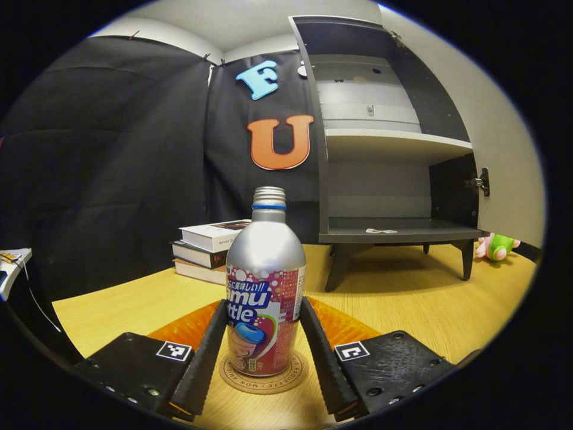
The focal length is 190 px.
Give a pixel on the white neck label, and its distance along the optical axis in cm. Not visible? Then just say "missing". missing
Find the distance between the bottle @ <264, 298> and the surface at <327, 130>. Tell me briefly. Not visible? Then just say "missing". Roughly 31.5 cm.
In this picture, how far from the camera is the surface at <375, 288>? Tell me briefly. Somewhere near 33.8 cm.
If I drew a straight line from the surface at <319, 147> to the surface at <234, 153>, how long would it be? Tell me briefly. Roughly 61.6 cm in a straight line.
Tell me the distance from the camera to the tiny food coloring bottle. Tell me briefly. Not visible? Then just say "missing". missing
